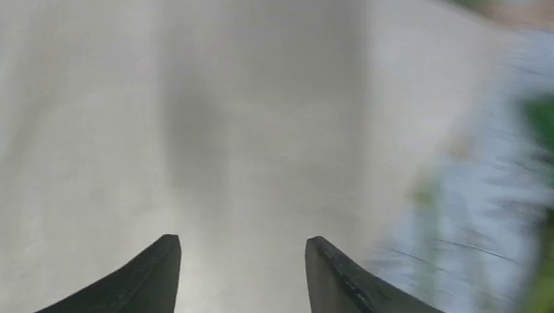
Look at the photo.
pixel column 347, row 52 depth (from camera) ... 255 mm.
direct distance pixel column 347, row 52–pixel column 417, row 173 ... 82 mm.
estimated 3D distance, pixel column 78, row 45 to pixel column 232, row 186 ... 127 mm.
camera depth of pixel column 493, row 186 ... 258 mm.
